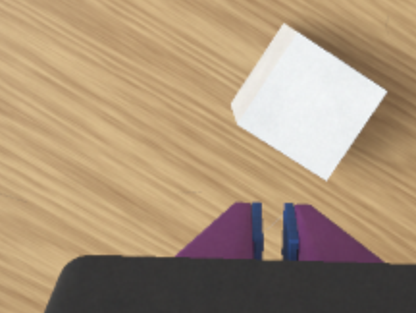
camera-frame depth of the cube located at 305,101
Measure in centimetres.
28.4 centimeters, roughly.

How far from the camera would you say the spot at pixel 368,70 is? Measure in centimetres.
That's 32.2 centimeters.

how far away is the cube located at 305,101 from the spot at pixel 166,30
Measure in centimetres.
roughly 6.8 centimeters

